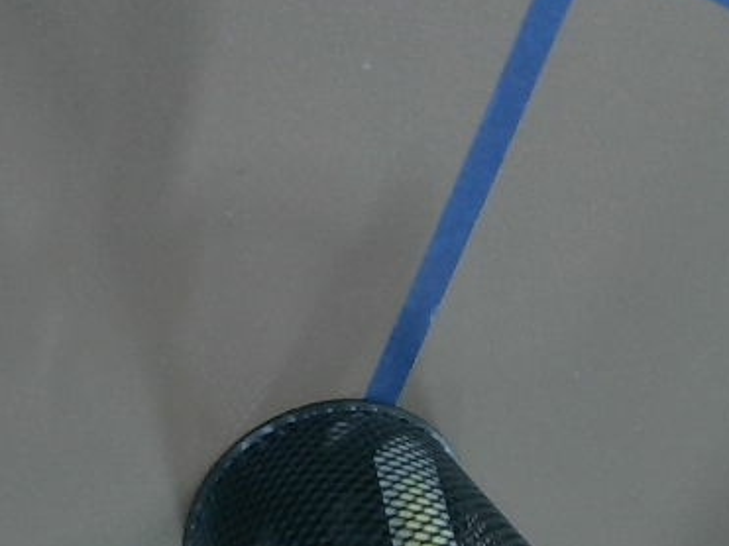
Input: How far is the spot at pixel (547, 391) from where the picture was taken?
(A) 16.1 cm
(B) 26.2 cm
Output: B
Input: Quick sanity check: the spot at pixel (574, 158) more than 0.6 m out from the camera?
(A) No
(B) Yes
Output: A
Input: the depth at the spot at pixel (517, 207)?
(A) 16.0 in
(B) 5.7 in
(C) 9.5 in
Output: C
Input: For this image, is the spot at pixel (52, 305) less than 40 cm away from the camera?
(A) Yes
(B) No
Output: A
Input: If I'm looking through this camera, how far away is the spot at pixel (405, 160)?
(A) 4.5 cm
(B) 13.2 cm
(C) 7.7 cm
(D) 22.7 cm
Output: D
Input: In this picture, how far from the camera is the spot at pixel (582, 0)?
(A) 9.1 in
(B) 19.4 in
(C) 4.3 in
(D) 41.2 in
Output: A
